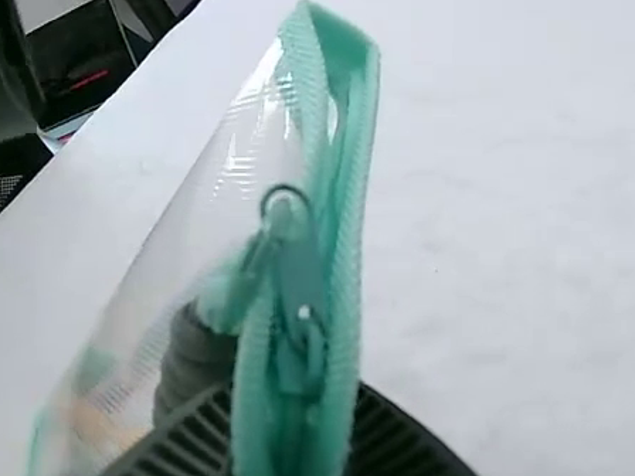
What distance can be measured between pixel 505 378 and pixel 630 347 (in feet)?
0.124

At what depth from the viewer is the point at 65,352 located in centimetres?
33.2

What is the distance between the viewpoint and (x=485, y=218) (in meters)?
0.247

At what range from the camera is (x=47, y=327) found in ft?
1.167

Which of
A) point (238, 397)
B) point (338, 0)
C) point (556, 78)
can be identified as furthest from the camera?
point (338, 0)

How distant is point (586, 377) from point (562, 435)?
0.020 metres

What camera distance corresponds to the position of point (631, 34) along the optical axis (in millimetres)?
268

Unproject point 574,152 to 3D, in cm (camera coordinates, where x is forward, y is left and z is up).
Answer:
(24.5, -9.8, 3.3)

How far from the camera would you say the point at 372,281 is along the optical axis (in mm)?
257

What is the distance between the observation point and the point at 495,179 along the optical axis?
0.257 metres

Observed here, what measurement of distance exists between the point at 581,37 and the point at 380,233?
0.123 m

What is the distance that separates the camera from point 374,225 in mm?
275

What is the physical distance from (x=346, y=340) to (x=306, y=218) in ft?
0.072

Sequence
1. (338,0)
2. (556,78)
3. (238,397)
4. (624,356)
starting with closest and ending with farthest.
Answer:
(238,397) < (624,356) < (556,78) < (338,0)

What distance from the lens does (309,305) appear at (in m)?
0.108

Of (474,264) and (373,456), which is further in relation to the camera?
(474,264)

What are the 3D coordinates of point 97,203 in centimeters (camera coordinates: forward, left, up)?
(41.1, 14.1, 2.2)

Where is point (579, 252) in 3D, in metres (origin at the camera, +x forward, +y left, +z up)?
(0.219, -0.089, -0.005)

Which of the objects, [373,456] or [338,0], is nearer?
[373,456]

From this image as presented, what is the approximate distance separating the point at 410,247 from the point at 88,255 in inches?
8.29

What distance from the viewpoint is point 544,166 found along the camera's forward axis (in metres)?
0.248

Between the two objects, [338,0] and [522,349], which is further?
[338,0]

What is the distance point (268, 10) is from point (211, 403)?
0.394 meters
